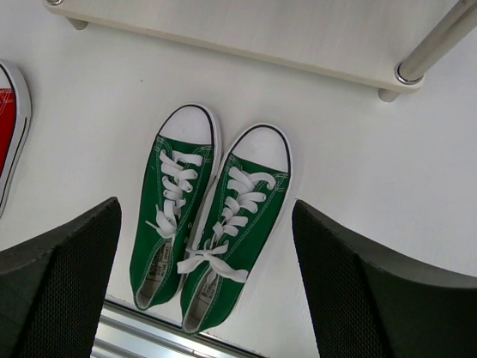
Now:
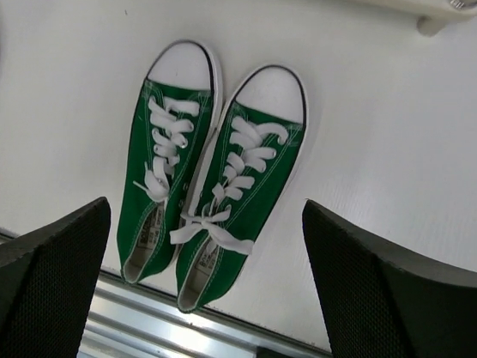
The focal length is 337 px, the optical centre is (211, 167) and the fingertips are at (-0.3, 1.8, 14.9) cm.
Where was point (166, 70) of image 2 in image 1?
[174, 128]
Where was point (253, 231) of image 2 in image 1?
[248, 263]
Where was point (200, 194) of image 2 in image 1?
[202, 232]
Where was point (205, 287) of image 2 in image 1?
[206, 313]
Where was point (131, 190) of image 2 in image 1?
[143, 228]
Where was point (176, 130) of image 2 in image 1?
[183, 178]
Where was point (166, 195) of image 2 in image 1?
[173, 232]
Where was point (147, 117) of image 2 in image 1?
[158, 166]
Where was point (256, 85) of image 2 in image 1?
[249, 141]
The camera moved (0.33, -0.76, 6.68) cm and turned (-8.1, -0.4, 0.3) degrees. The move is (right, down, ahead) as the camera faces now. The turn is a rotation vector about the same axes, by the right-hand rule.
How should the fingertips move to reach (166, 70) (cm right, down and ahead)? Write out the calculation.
Same point in image 1: (174, 128)
Lens distortion: small
Corrected for the turn = (174, 128) rotated by (8.1, 0.4, -0.3) degrees = (175, 79)
Disparity in x = 175 - 166 = 9 px, too small to triangulate
Estimated depth ≈ 34.8 cm
Right of the camera = (x - centre x) × depth / focal length = (166 - 211) × 34.8 / 337 = -4.6 cm
Down from the camera = (y - centre y) × depth / focal length = (70 - 167) × 34.8 / 337 = -10.0 cm
From the fingertips = (right, down, depth) - fingertips = (-4.6, -10.0, 34.8) - (-0.3, 1.8, 14.9) = (-4.3, -11.8, 19.9) cm
Would closing now pinch that exact spot? no
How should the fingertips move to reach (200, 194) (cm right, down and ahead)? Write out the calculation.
Same point in image 1: (202, 232)
Lens distortion: small, but the shift is too small to rely on once the turn is undone
Estimated depth ≈ 33.9 cm
Right of the camera = (x - centre x) × depth / focal length = (200 - 211) × 33.9 / 337 = -1.1 cm
Down from the camera = (y - centre y) × depth / focal length = (194 - 167) × 33.9 / 337 = 2.7 cm
From the fingertips = (right, down, depth) - fingertips = (-1.1, 2.7, 33.9) - (-0.3, 1.8, 14.9) = (-0.8, 0.9, 19.0) cm
Would closing now pinch that exact spot? no
